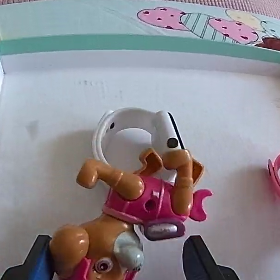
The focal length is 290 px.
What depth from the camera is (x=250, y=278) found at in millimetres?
140

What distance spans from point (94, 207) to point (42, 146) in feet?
0.171

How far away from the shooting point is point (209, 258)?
9.3 cm

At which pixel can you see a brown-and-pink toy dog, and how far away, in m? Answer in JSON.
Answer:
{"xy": [118, 221], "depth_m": 0.111}

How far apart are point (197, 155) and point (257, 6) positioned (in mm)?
378

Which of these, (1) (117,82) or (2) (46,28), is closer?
(1) (117,82)

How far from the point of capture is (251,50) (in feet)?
0.776

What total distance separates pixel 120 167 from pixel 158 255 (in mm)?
57

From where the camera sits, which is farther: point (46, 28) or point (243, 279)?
point (46, 28)

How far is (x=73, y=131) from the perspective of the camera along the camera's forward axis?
0.181 m

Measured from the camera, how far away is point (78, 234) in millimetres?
100

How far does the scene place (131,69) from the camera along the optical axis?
0.226 meters

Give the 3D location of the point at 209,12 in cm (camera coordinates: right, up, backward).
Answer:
(9.0, 16.5, -33.3)

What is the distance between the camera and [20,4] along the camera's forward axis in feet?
0.946

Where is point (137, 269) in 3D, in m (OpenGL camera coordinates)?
(0.000, -0.052, -0.106)

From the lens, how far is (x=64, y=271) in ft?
0.312

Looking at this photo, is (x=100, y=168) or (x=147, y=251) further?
(x=147, y=251)

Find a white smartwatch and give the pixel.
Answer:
(142, 133)

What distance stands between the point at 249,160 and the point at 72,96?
13.3 centimetres
